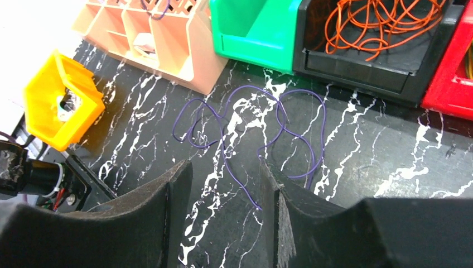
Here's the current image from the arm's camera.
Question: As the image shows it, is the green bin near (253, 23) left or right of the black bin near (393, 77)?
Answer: Left

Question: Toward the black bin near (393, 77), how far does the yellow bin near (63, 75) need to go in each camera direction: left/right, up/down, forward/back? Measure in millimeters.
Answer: Right 444mm / down 60mm / back 227mm

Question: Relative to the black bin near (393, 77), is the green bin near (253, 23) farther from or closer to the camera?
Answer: Farther

